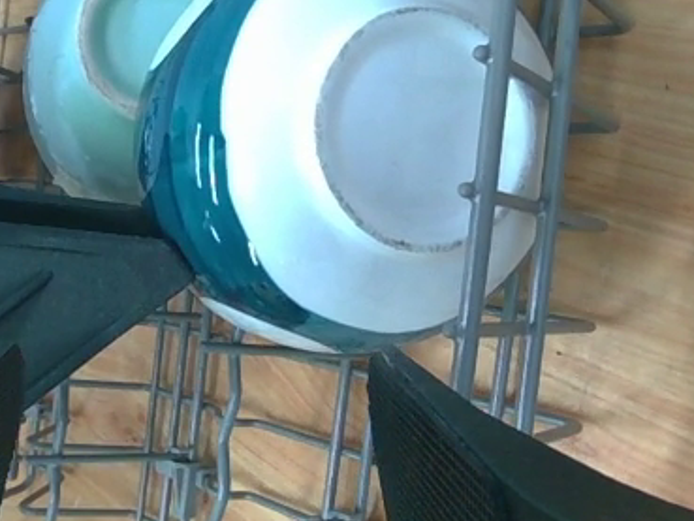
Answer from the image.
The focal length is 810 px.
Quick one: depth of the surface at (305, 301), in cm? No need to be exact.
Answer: 19
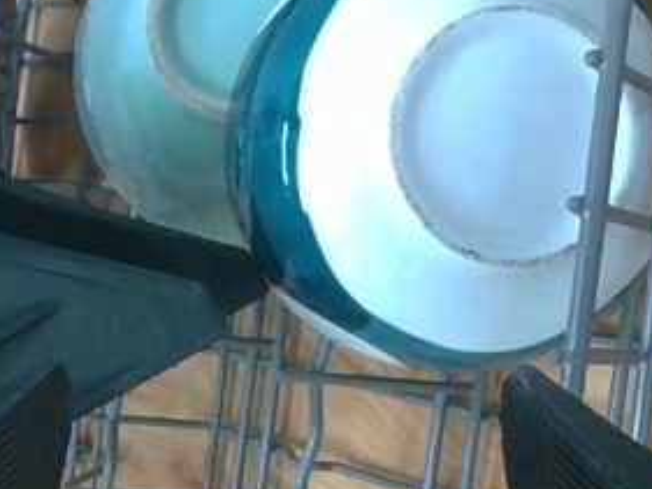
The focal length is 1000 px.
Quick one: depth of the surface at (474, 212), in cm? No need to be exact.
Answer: 21
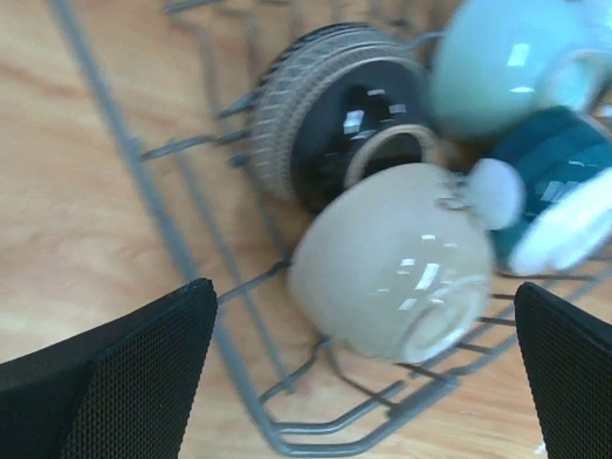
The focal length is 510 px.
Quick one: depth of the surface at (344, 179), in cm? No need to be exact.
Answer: 25
